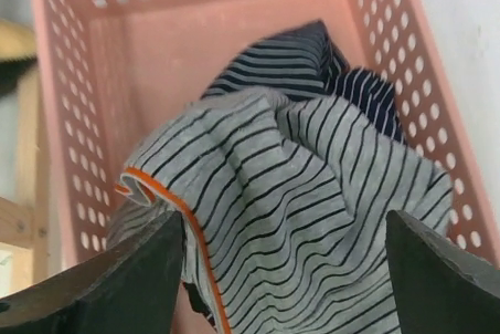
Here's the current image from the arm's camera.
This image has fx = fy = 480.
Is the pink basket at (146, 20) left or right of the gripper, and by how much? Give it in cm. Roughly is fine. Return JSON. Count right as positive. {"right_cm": -10}
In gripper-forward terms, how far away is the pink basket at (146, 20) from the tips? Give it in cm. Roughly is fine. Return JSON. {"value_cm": 21}
